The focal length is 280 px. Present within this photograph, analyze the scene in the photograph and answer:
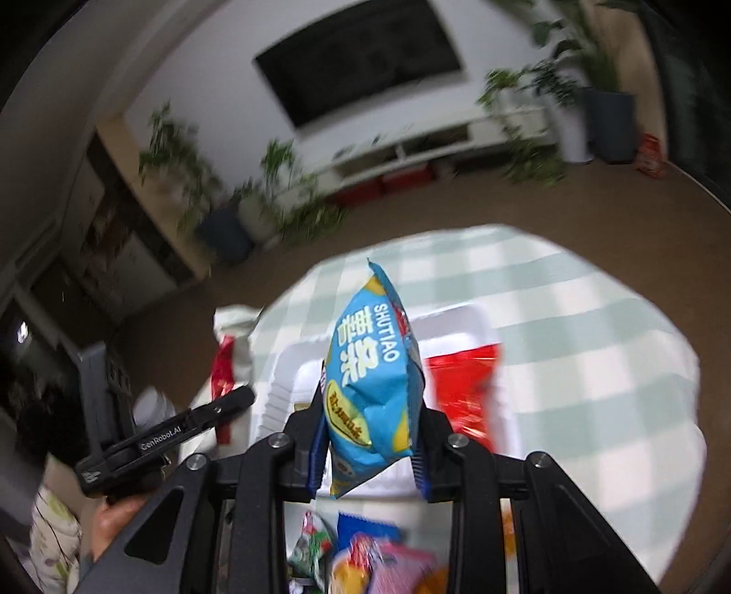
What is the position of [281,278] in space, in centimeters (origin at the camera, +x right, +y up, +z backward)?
(-57.1, 26.3, -181.0)

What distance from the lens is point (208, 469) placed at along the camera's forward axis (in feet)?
0.206

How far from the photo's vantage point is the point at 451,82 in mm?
1403

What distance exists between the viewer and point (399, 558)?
0.160 meters

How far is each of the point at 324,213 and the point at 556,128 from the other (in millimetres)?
1792

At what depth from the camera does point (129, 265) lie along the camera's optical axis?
284.3 cm

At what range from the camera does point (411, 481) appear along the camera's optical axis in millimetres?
219

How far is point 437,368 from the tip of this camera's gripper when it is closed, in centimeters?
13.6

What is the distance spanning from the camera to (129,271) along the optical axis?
2930 millimetres

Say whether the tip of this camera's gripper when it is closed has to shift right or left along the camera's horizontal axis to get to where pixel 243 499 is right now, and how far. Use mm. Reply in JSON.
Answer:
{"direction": "left", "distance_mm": 31}

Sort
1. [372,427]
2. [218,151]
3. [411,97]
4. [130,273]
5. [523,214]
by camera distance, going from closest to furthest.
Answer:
[372,427] < [523,214] < [411,97] < [218,151] < [130,273]

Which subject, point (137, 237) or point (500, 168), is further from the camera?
point (137, 237)

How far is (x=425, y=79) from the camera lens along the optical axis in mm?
1427

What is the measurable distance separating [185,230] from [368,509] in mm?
3165

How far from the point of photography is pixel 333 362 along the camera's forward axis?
93 mm

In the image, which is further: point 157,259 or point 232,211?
point 157,259

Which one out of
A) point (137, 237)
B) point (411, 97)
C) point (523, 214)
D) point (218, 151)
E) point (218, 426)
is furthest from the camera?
point (137, 237)

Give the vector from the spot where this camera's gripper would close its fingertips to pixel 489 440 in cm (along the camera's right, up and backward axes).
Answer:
(9.4, -5.8, -5.8)

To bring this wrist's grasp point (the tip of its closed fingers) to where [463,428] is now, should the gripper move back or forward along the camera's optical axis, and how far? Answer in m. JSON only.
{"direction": "forward", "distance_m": 0.064}

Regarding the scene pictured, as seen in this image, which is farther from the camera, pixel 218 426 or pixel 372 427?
pixel 218 426

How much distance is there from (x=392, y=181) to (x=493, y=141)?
79.7 centimetres

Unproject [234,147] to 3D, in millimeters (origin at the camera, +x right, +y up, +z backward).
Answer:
(-1168, 1510, -1951)

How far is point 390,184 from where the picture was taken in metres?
1.901

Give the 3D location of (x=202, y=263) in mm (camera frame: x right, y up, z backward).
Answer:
(-1880, 618, -2788)

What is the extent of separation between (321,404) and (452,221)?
4.873 feet

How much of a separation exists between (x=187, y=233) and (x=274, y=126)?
1.506m

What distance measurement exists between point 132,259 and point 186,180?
1.700 m
